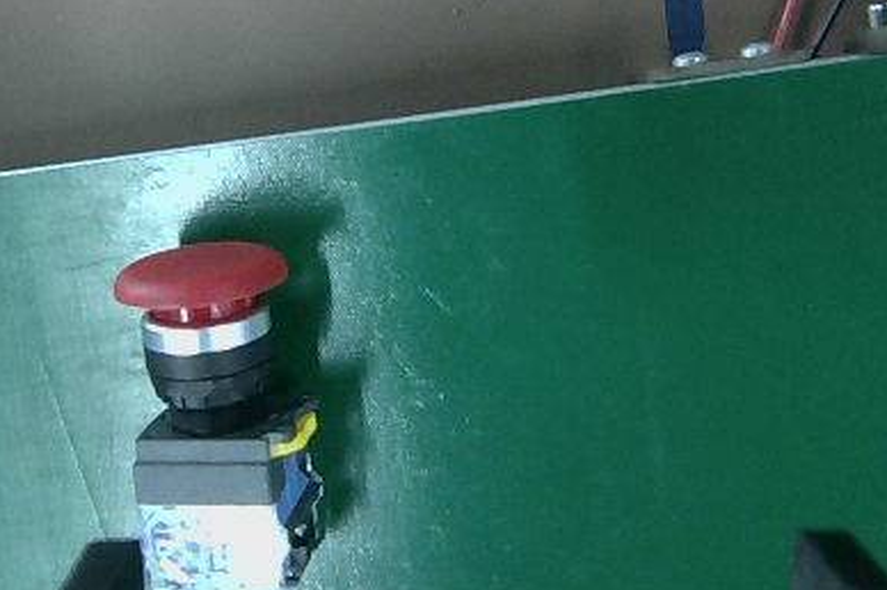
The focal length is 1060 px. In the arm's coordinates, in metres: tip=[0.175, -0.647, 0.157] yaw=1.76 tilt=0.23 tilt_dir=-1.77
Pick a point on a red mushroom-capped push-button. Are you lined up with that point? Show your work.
Red mushroom-capped push-button: at (204, 284)
Going straight down, the gripper lands at: (517, 411)
Offset right in the image ≈ -0.068 m
Offset up in the image ≈ 0.031 m
Image right, in the arm's axes = (cos(yaw), sin(yaw)) = (cos(1.76), sin(1.76)) = (-0.188, 0.982)
Image up, in the arm's axes = (-sin(yaw), cos(yaw)) = (-0.982, -0.188)
Move = offset right · image right + offset up · image up = -0.068 · (-0.188, 0.982) + 0.031 · (-0.982, -0.188) = (-0.018, -0.073) m
Target = tip + move = (0.175, -0.647) + (-0.018, -0.073) = (0.157, -0.720) m
Length of the move = √((-0.018)² + (-0.073)²) = 0.075 m
Lined up (within 0.02 m)? 0.075 ≥ 0.02, so no
